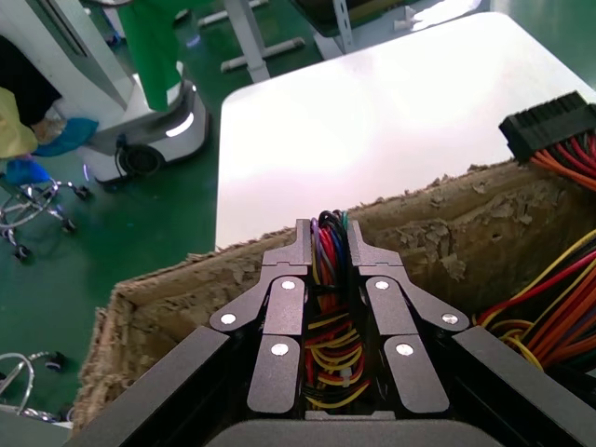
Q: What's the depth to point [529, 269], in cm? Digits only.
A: 20.2
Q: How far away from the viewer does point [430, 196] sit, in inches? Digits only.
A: 7.0
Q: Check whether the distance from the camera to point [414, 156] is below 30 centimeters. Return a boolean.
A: false
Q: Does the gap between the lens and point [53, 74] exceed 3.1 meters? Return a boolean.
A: false
